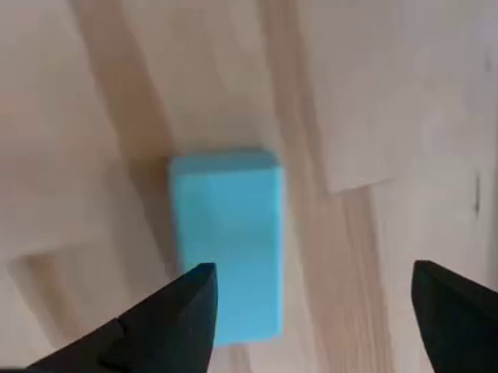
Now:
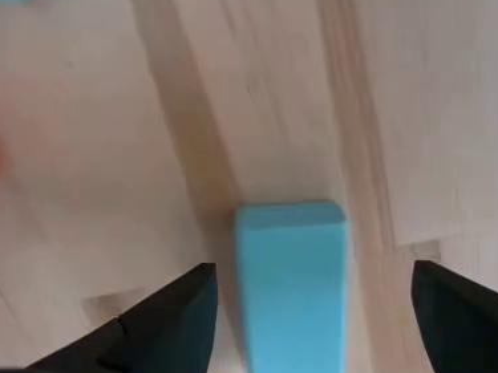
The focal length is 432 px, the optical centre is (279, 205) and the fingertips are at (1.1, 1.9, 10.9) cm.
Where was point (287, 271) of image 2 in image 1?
[223, 217]
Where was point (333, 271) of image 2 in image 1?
[268, 218]
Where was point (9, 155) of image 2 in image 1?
out of view
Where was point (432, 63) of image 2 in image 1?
[360, 10]
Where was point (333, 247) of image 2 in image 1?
[268, 193]
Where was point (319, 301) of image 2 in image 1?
[257, 252]
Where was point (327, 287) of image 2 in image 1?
[264, 237]
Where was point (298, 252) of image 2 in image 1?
[233, 198]
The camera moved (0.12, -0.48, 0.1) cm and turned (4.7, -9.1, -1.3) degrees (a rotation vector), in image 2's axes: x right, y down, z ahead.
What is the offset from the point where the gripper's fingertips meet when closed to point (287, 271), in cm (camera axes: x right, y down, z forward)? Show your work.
Same point in image 1: (223, 217)
Lens distortion: small
Corrected for the turn = (223, 217) rotated by (-4.7, 9.1, 1.3) degrees = (291, 252)
Shift in y = 252 − 271 = -19 px
Pixels from centre = 252 − 205 = 47 px
Depth = (focal length × move down − pixels from centre × move ahead) / shift = (432 × (-0.48) − 47 × 0.1) / (-19) = (-207.36 − 4.7) / (-19) = -212.06 / (-19) = 11.2 cm
Right of the camera = (x − centre x) × depth / focal length = (287 − 279) × 11.2 / 432 = 0.2 cm
Down from the camera = (y − centre y) × depth / focal length = (271 − 205) × 11.2 / 432 = 1.7 cm
From the fingertips = (right, down, depth) − fingertips = (0.2, 1.7, 11.2) − (1.1, 1.9, 10.9) = (-0.9, -0.2, 0.3) cm
Would closing now pinch that exact spot? yes
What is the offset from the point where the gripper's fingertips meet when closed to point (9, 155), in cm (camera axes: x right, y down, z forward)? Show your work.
Same point in image 1: out of view, so can't triangulate
Depth ≈ 11.7 cm
Right of the camera = (x − centre x) × depth / focal length = (9 − 279) × 11.7 / 432 = -7.3 cm
Down from the camera = (y − centre y) × depth / focal length = (155 − 205) × 11.7 / 432 = -1.4 cm
From the fingertips = (right, down, depth) − fingertips = (-7.3, -1.4, 11.7) − (1.1, 1.9, 10.9) = (-8.4, -3.3, 0.8) cm
Would closing now pinch that exact spot? no
